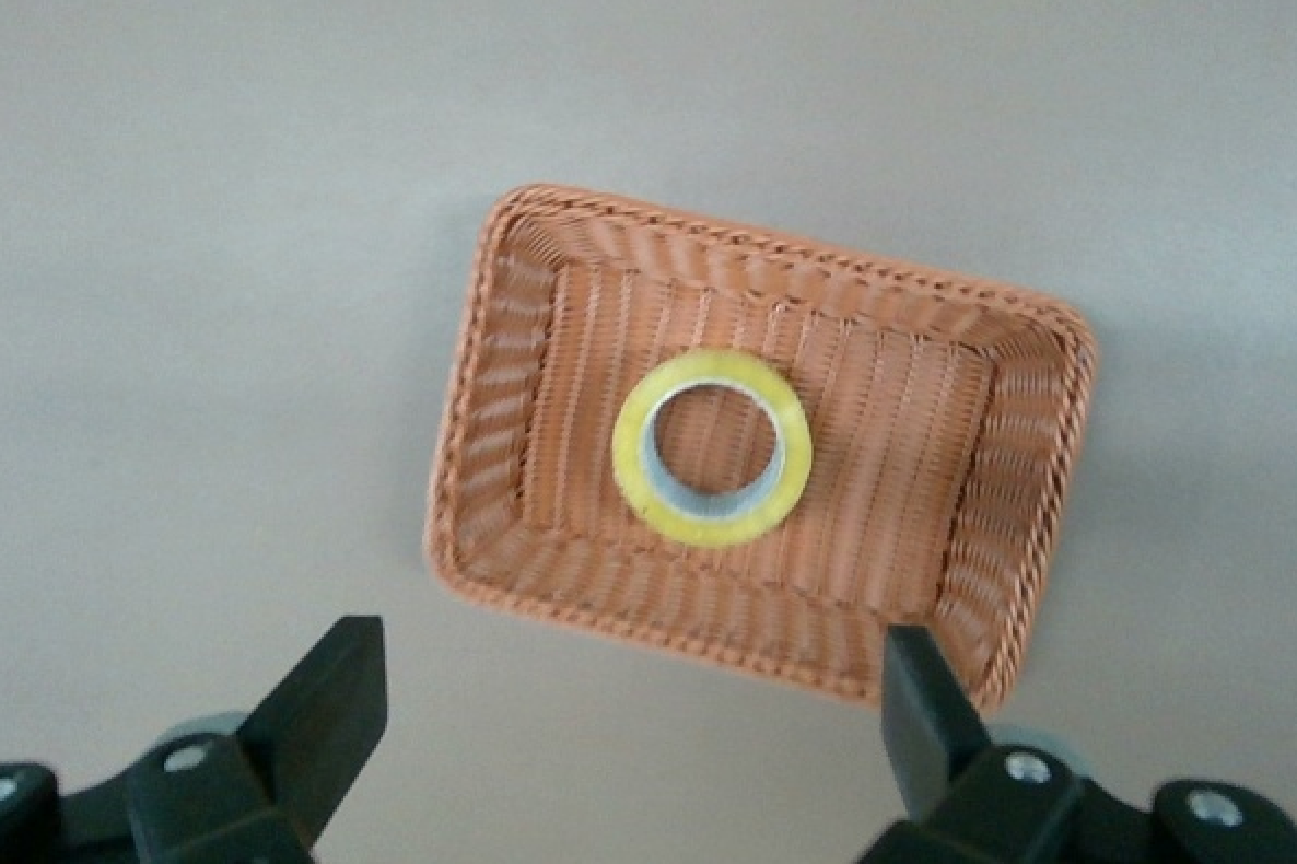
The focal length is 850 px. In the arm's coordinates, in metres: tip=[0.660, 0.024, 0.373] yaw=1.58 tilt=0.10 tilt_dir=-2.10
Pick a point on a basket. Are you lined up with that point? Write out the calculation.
Basket: pixel (480, 471)
Where the gripper would land: (722, 426)
Offset right in the picture ≈ -0.146 m
Offset up in the picture ≈ -0.022 m
Picture right, in the arm's axes = (cos(yaw), sin(yaw)) = (cos(1.58), sin(1.58)) = (-0.009, 1.000)
Picture up, in the arm's axes = (-sin(yaw), cos(yaw)) = (-1.000, -0.009)
Move = offset right * picture right + offset up * picture up = -0.146 * (-0.009, 1.000) + (-0.022) * (-1.000, -0.009) = (0.023, -0.146) m
New position = tip + move = (0.660, 0.024) + (0.023, -0.146) = (0.683, -0.122) m
Length of the move = sqrt(0.023^2 + (-0.146)^2) = 0.148 m
Lined up (within 0.02 m)? 0.148 >= 0.02, so no
